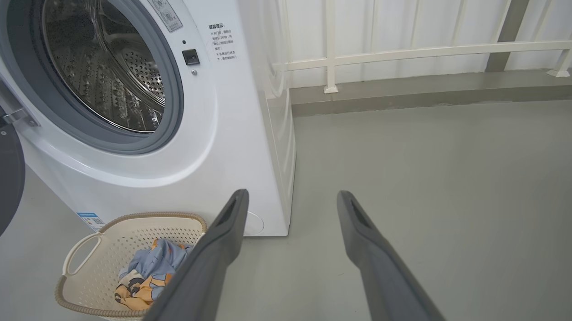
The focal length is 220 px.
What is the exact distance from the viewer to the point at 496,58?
1.033m

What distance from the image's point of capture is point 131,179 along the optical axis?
49.4cm

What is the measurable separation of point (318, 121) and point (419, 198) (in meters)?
0.572

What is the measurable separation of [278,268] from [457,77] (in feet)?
3.926

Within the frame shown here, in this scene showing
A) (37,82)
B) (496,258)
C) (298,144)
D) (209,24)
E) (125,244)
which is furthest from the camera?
(298,144)

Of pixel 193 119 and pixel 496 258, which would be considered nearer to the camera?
pixel 193 119

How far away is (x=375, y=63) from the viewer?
110.4 centimetres

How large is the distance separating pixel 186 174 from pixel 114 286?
0.327 m

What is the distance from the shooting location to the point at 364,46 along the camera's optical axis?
100.8cm

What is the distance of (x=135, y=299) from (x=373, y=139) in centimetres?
83.7

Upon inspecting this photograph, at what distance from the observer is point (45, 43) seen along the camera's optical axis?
1.267 feet

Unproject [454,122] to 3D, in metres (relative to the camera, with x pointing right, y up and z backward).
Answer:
(0.665, 0.150, -0.875)

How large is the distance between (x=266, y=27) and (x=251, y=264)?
1.672ft

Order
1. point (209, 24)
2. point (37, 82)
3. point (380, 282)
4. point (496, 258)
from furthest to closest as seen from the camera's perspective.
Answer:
point (496, 258) → point (37, 82) → point (209, 24) → point (380, 282)

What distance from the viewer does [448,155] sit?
729 mm

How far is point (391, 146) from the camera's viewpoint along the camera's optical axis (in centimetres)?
81.6

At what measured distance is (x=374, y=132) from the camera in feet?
2.961

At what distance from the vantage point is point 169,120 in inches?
15.26

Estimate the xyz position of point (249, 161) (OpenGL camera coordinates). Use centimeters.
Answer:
(-6.8, -0.2, -41.4)

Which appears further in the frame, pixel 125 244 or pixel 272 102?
pixel 125 244

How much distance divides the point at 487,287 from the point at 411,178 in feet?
1.055

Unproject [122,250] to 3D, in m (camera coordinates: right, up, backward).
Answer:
(-0.401, -0.220, -0.538)

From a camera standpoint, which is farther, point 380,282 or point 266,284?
point 266,284
